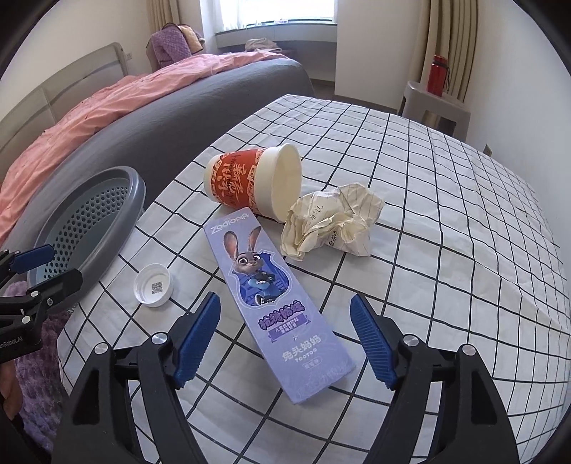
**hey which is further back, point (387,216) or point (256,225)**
Point (387,216)

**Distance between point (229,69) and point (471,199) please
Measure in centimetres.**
87.7 cm

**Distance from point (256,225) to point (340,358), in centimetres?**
11.5 cm

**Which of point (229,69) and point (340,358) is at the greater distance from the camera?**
Point (229,69)

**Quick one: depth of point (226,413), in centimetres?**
11.2 cm

